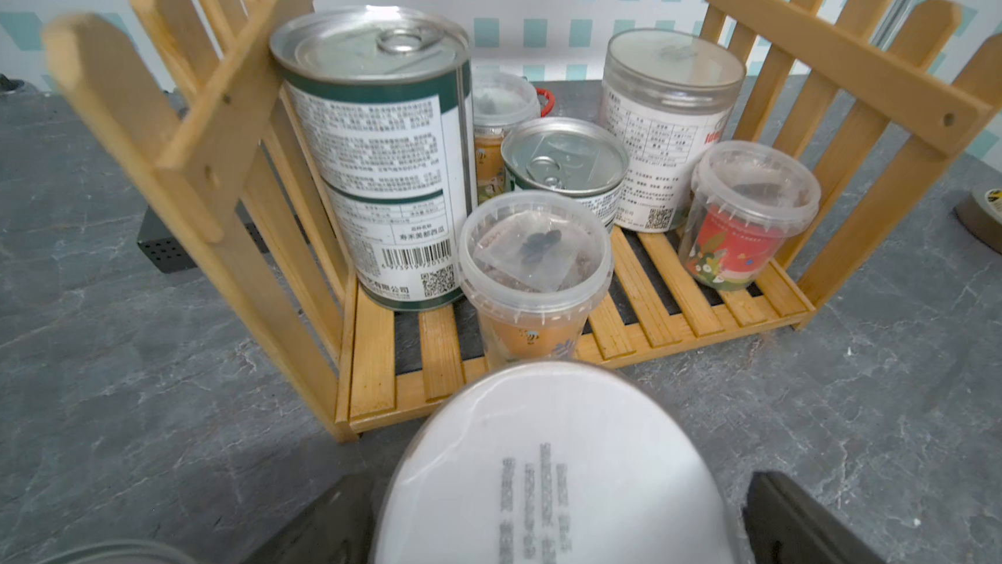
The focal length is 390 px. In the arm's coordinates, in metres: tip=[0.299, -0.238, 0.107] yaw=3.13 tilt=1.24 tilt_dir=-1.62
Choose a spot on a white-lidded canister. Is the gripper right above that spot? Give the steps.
White-lidded canister: at (548, 555)
Spot straight below the gripper: (555, 497)
Offset right in the image ~ -0.002 m
Offset up in the image ~ -0.011 m
Image right, in the arm's axes = (cos(yaw), sin(yaw)) = (cos(3.13), sin(3.13)) = (-1.000, 0.012)
Image up, in the arm's axes = (-sin(yaw), cos(yaw)) = (-0.012, -1.000)
Move = offset right * image right + offset up * image up = -0.002 * (-1.000, 0.012) + (-0.011) * (-0.012, -1.000) = (0.002, 0.011) m
Goal = tip + move = (0.299, -0.238) + (0.002, 0.011) = (0.301, -0.227) m
Length of the move = sqrt(0.002**2 + 0.011**2) = 0.011 m
Lined up (within 0.02 m)? 0.011 < 0.02, so yes
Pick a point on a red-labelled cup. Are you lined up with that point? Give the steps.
Red-labelled cup: at (752, 205)
Spot straight below the gripper: (555, 497)
Offset right in the image ~ 0.103 m
Offset up in the image ~ 0.134 m
Image right, in the arm's axes = (cos(yaw), sin(yaw)) = (cos(3.13), sin(3.13)) = (-1.000, 0.012)
Image up, in the arm's axes = (-sin(yaw), cos(yaw)) = (-0.012, -1.000)
Move = offset right * image right + offset up * image up = 0.103 * (-1.000, 0.012) + 0.134 * (-0.012, -1.000) = (-0.105, -0.133) m
Goal = tip + move = (0.299, -0.238) + (-0.105, -0.133) = (0.194, -0.371) m
Length of the move = sqrt((-0.105)**2 + (-0.133)**2) = 0.169 m
Lined up (within 0.02 m)? 0.169 >= 0.02, so no
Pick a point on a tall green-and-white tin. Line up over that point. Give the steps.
Tall green-and-white tin: at (378, 169)
Spot straight below the gripper: (555, 497)
Offset right in the image ~ -0.070 m
Offset up in the image ~ 0.105 m
Image right, in the arm's axes = (cos(yaw), sin(yaw)) = (cos(3.13), sin(3.13)) = (-1.000, 0.012)
Image up, in the arm's axes = (-sin(yaw), cos(yaw)) = (-0.012, -1.000)
Move = offset right * image right + offset up * image up = -0.070 * (-1.000, 0.012) + 0.105 * (-0.012, -1.000) = (0.069, -0.106) m
Goal = tip + move = (0.299, -0.238) + (0.069, -0.106) = (0.368, -0.344) m
Length of the move = sqrt(0.069**2 + (-0.106)**2) = 0.126 m
Lined up already (within 0.02 m)? 0.126 >= 0.02, so no
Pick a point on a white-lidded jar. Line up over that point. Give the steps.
White-lidded jar: at (667, 121)
Spot straight below the gripper: (555, 497)
Offset right in the image ~ 0.064 m
Offset up in the image ~ 0.184 m
Image right, in the arm's axes = (cos(yaw), sin(yaw)) = (cos(3.13), sin(3.13)) = (-1.000, 0.012)
Image up, in the arm's axes = (-sin(yaw), cos(yaw)) = (-0.012, -1.000)
Move = offset right * image right + offset up * image up = 0.064 * (-1.000, 0.012) + 0.184 * (-0.012, -1.000) = (-0.066, -0.183) m
Goal = tip + move = (0.299, -0.238) + (-0.066, -0.183) = (0.233, -0.421) m
Length of the move = sqrt((-0.066)**2 + (-0.183)**2) = 0.195 m
Lined up already (within 0.02 m)? 0.195 >= 0.02, so no
